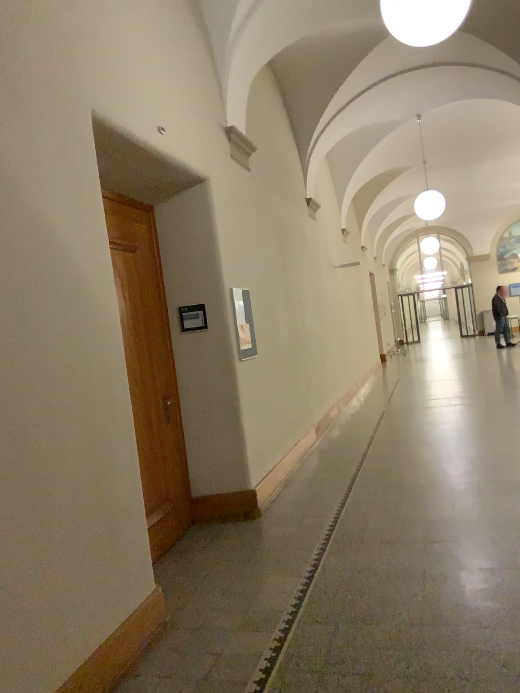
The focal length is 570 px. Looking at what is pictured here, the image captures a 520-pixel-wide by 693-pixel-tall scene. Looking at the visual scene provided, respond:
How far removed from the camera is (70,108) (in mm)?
2715

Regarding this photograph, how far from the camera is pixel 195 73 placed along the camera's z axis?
4434mm

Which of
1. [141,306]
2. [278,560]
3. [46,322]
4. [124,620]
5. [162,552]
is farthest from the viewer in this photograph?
[141,306]

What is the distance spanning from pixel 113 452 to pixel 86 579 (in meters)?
0.57

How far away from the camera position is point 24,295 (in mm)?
2246

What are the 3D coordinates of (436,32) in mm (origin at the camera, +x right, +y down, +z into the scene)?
(961, -1663, 3115)

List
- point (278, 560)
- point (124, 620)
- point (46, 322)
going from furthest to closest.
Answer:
point (278, 560) > point (124, 620) > point (46, 322)

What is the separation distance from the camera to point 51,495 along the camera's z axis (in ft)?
7.45

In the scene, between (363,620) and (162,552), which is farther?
(162,552)

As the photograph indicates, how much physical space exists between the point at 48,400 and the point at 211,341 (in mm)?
2262

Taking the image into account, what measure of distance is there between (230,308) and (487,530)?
241cm

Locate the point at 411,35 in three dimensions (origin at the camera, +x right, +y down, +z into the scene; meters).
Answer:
(0.84, -1.67, 3.16)

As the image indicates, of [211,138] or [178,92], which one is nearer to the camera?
[178,92]

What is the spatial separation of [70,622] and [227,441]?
7.59 feet

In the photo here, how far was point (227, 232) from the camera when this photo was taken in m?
4.72

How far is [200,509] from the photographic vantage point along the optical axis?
4531 mm

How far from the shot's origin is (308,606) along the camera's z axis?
118 inches

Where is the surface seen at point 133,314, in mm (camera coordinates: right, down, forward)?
(-899, -178, 4098)

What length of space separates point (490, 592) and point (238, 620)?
1.29m

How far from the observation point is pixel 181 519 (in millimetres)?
4375

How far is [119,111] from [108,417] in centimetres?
171

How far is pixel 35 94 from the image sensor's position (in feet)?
8.05
